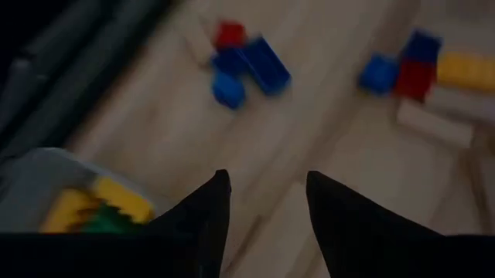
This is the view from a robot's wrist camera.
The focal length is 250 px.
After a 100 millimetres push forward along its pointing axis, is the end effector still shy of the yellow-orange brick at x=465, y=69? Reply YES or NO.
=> YES
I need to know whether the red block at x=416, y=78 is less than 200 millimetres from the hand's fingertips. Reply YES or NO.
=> NO
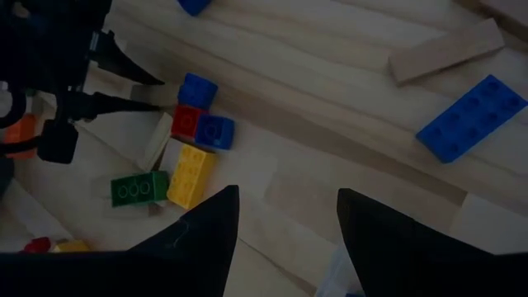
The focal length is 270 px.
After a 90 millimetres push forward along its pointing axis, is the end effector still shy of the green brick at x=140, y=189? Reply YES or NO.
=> YES
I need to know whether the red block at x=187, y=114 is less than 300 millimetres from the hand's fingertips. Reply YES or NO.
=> YES
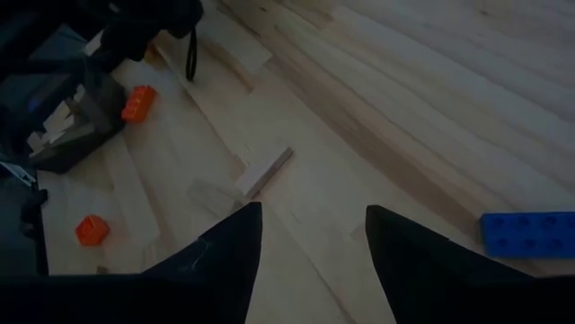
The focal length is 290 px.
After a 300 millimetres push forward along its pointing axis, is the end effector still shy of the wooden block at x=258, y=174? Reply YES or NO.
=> NO
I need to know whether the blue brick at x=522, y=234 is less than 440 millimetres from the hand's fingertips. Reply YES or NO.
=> YES
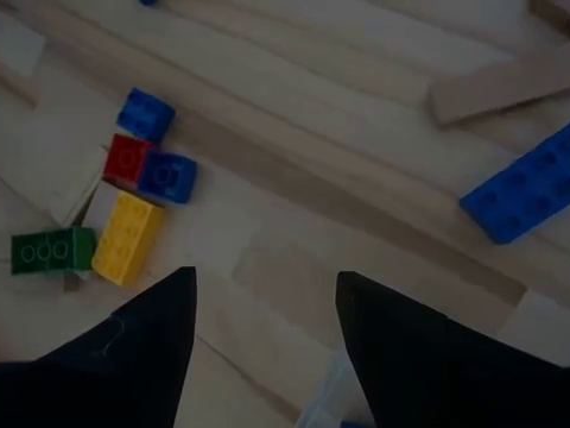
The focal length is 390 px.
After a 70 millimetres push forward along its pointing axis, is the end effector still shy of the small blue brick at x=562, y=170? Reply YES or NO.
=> YES
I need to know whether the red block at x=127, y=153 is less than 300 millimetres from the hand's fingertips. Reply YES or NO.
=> YES
